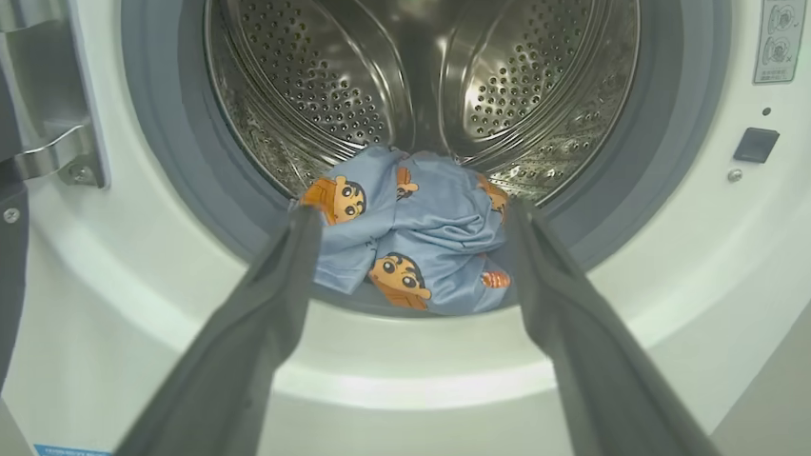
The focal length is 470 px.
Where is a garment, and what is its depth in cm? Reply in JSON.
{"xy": [410, 209], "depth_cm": 31.2}
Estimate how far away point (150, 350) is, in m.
0.315
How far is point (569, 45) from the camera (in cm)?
61.8
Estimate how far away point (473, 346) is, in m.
0.362
